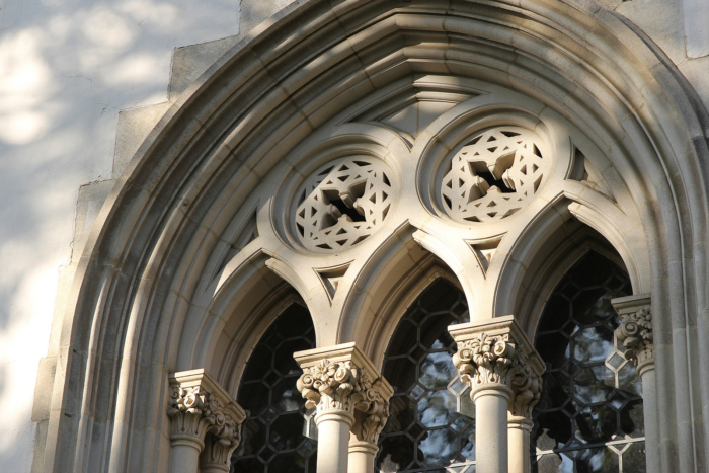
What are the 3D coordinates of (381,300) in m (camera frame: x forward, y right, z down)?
(16.84, 0.19, 0.44)

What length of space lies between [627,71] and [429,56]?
2.75 metres

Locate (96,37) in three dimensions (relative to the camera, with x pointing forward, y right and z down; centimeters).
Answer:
(1903, -202, -155)

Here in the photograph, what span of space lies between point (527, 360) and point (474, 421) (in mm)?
903

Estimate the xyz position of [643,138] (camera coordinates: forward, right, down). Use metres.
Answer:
(14.73, 1.75, -0.60)

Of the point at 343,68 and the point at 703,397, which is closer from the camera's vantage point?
the point at 703,397

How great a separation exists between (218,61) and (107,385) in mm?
2639

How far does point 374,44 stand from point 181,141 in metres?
1.57

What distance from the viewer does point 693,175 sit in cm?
1387

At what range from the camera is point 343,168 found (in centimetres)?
1783

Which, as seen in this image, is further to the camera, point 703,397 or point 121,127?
point 121,127

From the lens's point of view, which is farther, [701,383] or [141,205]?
[141,205]

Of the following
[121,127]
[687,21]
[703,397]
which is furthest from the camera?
[121,127]

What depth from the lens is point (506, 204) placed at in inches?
647

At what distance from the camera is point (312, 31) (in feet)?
57.4

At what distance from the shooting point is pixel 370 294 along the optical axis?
1652cm

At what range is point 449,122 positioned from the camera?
1720 cm

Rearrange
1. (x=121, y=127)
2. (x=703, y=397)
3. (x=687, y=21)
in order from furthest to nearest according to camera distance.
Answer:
(x=121, y=127) > (x=687, y=21) > (x=703, y=397)

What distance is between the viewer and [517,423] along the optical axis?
15352 mm

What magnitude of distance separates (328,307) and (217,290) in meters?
1.23

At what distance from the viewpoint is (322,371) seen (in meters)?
15.8

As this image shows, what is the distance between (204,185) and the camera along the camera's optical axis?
57.5 ft

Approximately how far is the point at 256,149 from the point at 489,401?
3.68m
